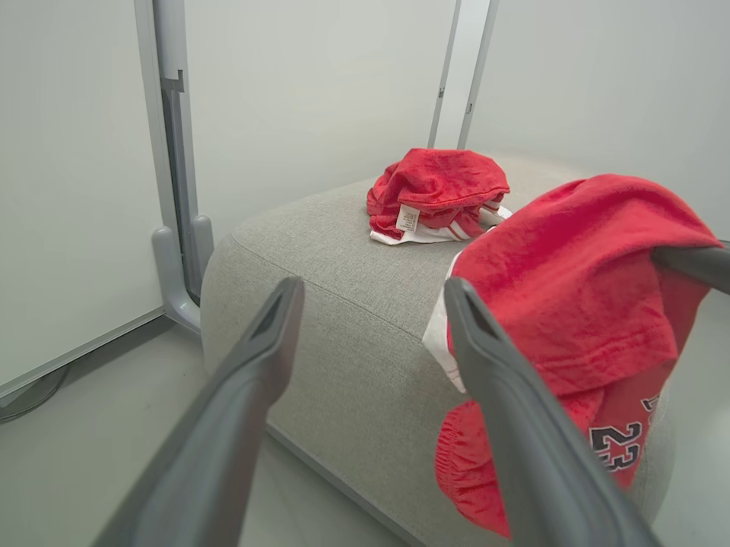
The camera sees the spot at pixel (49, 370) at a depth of 604 mm.
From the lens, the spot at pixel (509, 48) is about 1130 mm away.
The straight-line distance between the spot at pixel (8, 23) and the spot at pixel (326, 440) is 606 mm.
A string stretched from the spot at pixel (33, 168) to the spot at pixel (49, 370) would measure 323 mm.
